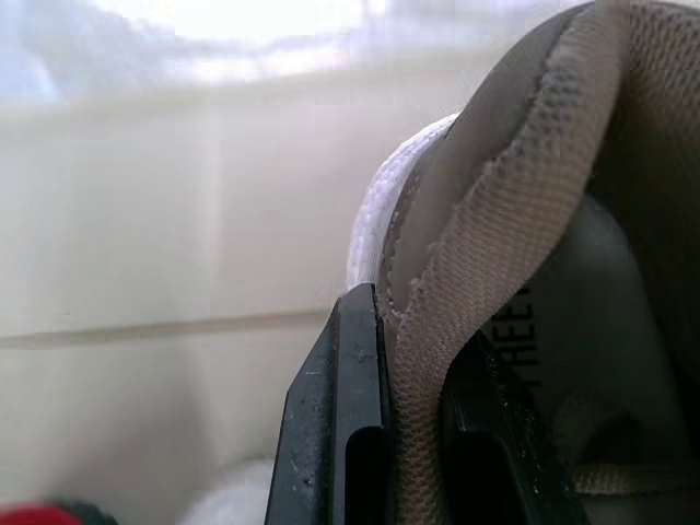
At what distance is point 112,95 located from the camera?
0.16 m

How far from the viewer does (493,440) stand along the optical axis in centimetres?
5.6

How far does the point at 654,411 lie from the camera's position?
3.49 inches

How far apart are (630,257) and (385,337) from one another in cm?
6.5

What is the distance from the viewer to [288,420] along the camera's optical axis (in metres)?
0.06

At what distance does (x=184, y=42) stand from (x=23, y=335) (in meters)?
0.12

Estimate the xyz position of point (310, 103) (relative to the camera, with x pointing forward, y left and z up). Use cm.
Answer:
(14.9, 1.5, 5.5)

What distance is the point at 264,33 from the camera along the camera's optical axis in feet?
0.50

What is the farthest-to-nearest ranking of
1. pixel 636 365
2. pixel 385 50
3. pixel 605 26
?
pixel 385 50 > pixel 636 365 > pixel 605 26

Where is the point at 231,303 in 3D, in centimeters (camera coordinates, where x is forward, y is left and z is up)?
(13.8, 3.9, -1.3)

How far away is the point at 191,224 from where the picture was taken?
146mm

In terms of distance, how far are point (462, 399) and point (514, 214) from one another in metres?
0.03

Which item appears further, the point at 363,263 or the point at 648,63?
the point at 363,263

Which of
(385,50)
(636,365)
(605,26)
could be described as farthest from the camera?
(385,50)

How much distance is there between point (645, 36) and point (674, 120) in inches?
0.51

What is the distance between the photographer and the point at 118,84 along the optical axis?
156mm

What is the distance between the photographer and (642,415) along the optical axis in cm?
8.9

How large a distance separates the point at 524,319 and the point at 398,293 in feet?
0.15

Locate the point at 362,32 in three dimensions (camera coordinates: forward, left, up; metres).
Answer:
(0.149, -0.003, 0.080)

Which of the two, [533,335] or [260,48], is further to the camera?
[260,48]

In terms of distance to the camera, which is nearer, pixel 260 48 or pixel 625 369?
pixel 625 369

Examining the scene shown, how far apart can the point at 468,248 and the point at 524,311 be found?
1.93 inches

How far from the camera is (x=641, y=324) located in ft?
0.31
